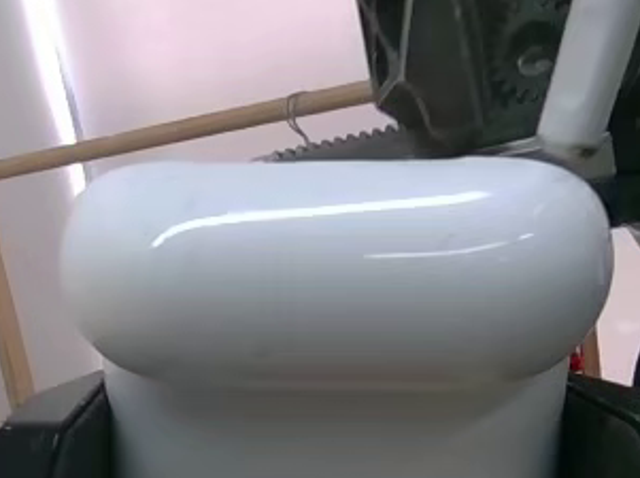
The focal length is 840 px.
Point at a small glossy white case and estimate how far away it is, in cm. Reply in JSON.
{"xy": [337, 340], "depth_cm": 7.4}
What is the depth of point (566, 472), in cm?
8.9
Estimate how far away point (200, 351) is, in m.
0.076
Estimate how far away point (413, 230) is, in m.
0.072
